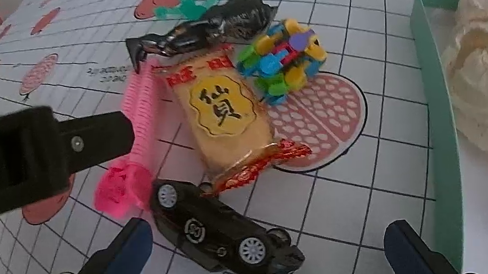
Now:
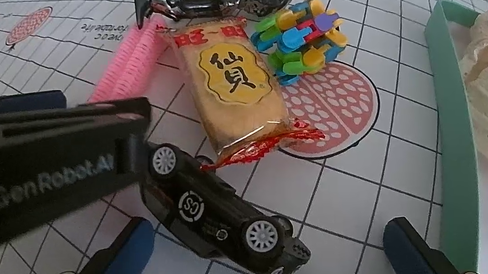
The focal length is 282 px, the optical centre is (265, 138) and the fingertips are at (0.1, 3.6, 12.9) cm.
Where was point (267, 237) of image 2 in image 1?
[257, 250]
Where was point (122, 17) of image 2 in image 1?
[122, 57]
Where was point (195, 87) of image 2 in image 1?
[189, 123]
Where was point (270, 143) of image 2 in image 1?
[260, 166]
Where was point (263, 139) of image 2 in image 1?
[254, 162]
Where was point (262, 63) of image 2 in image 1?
[247, 91]
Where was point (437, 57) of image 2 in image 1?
[422, 49]
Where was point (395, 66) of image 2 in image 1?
[381, 66]
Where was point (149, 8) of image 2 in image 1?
[143, 52]
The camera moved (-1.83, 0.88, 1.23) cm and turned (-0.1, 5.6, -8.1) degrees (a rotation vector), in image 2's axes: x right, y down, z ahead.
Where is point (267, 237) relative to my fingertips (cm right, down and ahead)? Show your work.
In image 1: (257, 250)
Lens distortion: small
Corrected for the turn = (257, 250) rotated by (0.1, -5.6, 8.1) degrees = (213, 246)
Parallax in x = 213 - 267 = -54 px
Pixels from centre = 213 - 265 = -52 px
Depth = (focal length · move right - pixels from centre · move ahead) / parallax = (282 · (-1.83) - (-52) · 1.23) / (-54) = (-516.06 - (-63.96)) / (-54) = -452.1 / (-54) = 8.4 cm
Right of the camera = (x - centre x) · depth / focal length = (267 - 265) · 8.4 / 282 = 0.1 cm
Down from the camera = (y - centre y) · depth / focal length = (237 - 138) · 8.4 / 282 = 2.9 cm
From the fingertips = (right, down, depth) - fingertips = (0.1, 2.9, 8.4) - (0.1, 3.6, 12.9) = (0.0, -0.7, -4.5) cm
Would the fingertips close on that exact spot? maybe
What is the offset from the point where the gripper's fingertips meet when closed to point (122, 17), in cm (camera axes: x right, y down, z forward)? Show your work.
In image 1: (122, 57)
Lens distortion: too large to triangulate
Depth ≈ 19.3 cm
Right of the camera ≈ -11.7 cm
Down from the camera ≈ -10.0 cm
From the fingertips = (right, down, depth) - fingertips = (-11.7, -10.0, 19.3) - (0.1, 3.6, 12.9) = (-11.8, -13.6, 6.4) cm
Would the fingertips close on that exact spot? no
